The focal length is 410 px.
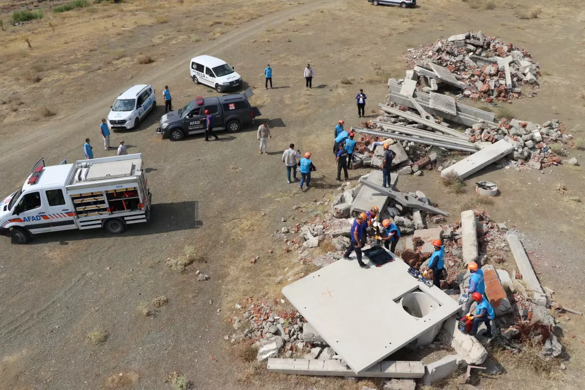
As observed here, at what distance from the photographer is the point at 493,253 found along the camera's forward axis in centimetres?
1125

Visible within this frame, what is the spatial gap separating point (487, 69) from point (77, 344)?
74.3ft

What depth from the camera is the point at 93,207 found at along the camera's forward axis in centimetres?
1292

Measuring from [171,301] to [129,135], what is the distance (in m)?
12.0

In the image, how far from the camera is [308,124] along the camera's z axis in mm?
20234

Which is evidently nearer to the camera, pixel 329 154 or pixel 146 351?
pixel 146 351

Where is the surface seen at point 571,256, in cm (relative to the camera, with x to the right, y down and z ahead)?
(753, 167, 1111)

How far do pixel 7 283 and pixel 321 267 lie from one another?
29.4 feet

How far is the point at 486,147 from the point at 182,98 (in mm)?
16422

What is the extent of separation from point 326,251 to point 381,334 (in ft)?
11.4

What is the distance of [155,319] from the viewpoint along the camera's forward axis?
407 inches

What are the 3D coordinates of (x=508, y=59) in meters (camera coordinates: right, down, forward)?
(12.14, -7.61, 23.12)

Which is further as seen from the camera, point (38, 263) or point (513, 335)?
point (38, 263)

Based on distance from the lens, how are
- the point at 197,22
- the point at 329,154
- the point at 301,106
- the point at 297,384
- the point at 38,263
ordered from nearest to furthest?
the point at 297,384
the point at 38,263
the point at 329,154
the point at 301,106
the point at 197,22

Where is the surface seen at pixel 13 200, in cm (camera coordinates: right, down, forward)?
(-887, 16, 1309)

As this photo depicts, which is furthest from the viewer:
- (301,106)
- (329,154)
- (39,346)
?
(301,106)

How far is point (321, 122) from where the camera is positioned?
2027 cm

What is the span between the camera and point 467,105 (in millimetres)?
20547

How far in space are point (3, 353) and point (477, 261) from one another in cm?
1183

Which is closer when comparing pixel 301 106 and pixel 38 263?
pixel 38 263

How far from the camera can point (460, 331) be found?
8.42 meters

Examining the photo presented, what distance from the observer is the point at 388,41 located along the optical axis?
31.0 metres

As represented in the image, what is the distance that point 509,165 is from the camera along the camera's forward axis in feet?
50.7
